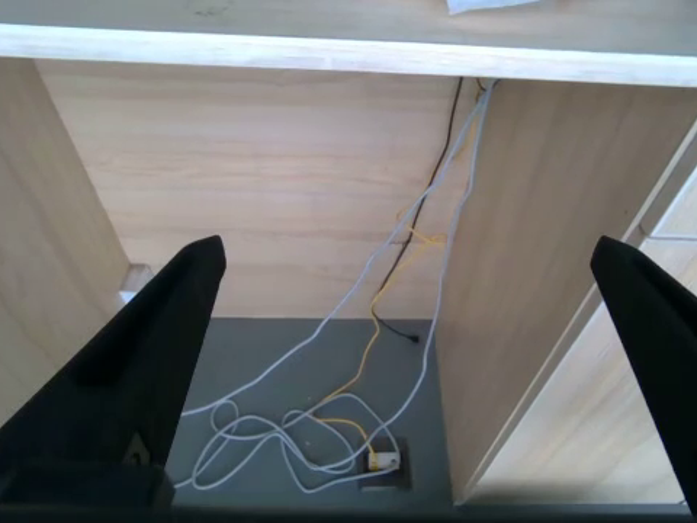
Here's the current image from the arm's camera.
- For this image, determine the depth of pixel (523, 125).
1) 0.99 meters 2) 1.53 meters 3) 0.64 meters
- 3)
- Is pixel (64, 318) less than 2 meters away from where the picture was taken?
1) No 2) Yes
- 2)
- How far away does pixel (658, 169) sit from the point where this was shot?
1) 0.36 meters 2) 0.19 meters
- 1)
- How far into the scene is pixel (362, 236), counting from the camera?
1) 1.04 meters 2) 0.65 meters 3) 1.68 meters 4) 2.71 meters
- 1)
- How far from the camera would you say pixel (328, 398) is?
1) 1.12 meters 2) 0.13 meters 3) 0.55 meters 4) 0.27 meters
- 1)
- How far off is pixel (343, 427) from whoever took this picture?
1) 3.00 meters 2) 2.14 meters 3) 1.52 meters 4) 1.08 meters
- 4)
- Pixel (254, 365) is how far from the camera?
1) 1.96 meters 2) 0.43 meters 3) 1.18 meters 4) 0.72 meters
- 3)
